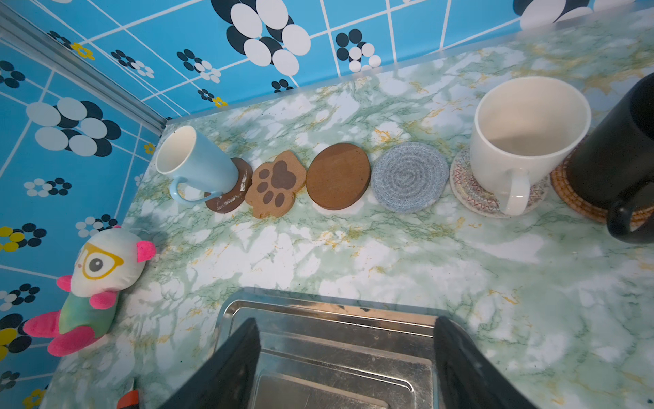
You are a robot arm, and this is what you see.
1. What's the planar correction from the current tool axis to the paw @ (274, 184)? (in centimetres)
left: 12.1, down: 7.4
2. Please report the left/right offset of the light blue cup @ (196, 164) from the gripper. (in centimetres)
left: 23.0
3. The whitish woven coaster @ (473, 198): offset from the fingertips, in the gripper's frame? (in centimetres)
right: 16.7, down: 4.0, forward: 19.8
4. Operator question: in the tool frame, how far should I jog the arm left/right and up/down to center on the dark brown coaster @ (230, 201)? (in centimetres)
left: 21.2, down: 11.0
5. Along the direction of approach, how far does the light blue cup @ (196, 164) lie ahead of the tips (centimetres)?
28.3
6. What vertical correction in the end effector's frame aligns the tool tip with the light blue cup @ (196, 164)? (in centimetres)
down: 2.7
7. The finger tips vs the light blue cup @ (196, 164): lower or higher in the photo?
lower
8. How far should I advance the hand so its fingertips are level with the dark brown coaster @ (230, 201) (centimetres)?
32.4
